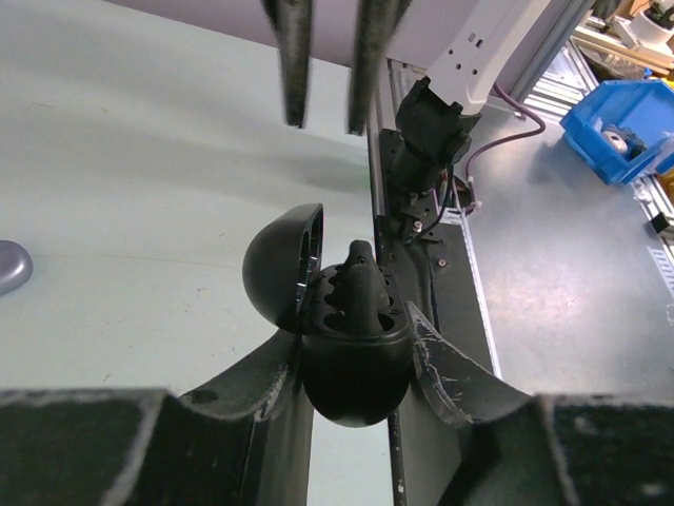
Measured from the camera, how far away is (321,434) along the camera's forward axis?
0.395m

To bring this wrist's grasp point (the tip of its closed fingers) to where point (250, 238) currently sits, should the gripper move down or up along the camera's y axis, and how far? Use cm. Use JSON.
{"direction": "up", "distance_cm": 3.5}

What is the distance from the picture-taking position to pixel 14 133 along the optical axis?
495 mm

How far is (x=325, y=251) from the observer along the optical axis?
1.691 ft

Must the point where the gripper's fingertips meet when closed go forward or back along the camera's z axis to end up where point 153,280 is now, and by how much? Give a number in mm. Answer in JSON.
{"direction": "forward", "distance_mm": 291}

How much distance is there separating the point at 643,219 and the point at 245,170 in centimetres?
66.2

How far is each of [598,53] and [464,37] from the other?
39.20 inches

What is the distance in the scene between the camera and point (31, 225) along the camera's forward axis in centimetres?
43.9

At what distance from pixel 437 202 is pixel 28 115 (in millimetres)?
488

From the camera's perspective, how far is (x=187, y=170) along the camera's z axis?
1.738ft

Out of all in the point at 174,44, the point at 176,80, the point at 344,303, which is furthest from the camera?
the point at 174,44

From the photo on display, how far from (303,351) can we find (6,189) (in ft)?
1.563

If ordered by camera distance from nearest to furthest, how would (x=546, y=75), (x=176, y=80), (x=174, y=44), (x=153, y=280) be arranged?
1. (x=153, y=280)
2. (x=176, y=80)
3. (x=174, y=44)
4. (x=546, y=75)

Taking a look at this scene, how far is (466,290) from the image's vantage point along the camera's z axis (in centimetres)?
53.2

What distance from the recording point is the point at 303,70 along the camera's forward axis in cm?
11.1

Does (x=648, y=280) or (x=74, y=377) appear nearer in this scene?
(x=74, y=377)

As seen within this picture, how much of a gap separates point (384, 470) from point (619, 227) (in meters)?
0.569

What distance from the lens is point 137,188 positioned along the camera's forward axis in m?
0.497

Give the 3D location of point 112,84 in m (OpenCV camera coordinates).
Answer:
(-0.278, -0.208, 0.577)

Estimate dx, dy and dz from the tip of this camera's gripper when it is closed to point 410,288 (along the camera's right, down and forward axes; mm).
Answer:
(76, 21, 365)

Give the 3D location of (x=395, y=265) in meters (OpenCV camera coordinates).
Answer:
(0.069, 0.014, 0.528)

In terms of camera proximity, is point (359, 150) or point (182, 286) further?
point (359, 150)

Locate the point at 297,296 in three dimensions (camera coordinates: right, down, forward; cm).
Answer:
(-0.8, 0.9, 9.8)

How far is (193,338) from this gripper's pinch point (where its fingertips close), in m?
0.306

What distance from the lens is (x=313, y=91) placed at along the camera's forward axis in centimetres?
68.8

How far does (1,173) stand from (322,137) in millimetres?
361

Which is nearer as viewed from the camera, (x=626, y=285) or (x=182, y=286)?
(x=182, y=286)
